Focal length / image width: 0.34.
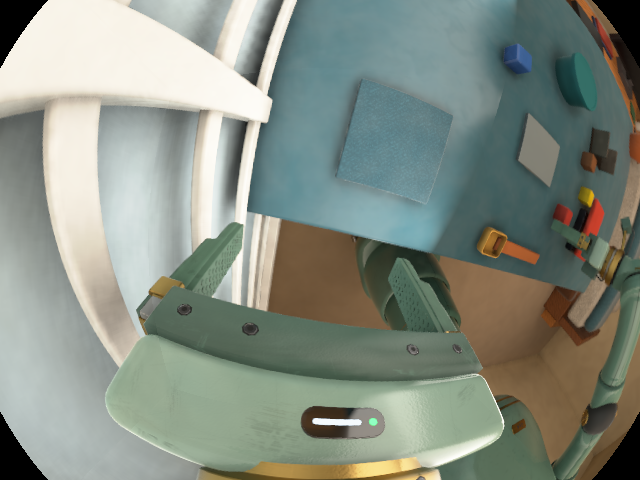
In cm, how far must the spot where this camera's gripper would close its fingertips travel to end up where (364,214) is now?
13.5

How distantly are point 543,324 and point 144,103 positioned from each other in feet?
13.367

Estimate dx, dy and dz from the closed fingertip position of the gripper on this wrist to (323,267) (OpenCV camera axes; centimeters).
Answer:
(2.1, 16.0, 118.9)

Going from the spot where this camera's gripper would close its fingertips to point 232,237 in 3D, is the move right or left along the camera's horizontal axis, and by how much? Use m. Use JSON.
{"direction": "left", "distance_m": 0.052}

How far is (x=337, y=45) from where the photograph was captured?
0.178 m

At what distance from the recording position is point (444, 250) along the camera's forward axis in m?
0.291

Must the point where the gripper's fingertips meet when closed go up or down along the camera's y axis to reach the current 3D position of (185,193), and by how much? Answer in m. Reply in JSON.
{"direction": "up", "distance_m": 0.047}

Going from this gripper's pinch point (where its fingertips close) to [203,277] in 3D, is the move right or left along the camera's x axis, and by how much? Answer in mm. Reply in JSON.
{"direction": "left", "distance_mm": 52}

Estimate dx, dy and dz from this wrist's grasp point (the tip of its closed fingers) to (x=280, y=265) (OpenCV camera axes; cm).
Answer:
(-24.6, 14.9, 118.5)

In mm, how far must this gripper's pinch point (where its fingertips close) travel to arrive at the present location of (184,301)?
106

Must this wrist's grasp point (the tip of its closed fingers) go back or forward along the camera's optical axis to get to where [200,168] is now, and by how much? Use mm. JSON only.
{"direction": "back", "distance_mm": 32}

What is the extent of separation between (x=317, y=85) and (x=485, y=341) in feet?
9.257

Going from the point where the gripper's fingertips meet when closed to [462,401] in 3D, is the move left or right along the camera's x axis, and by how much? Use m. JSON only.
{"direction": "right", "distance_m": 0.041}

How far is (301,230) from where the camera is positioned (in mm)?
1235

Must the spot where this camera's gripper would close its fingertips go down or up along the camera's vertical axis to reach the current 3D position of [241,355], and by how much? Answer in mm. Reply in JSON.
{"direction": "down", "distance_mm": 19}

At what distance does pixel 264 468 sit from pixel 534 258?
1.708 feet

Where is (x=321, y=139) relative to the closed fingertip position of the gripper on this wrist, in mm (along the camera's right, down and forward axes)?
(1, -123, 77)

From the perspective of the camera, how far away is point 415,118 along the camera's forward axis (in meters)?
0.204

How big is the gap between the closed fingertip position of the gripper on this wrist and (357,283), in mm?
1296

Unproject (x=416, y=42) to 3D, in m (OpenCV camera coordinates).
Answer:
(0.117, -0.239, 0.169)
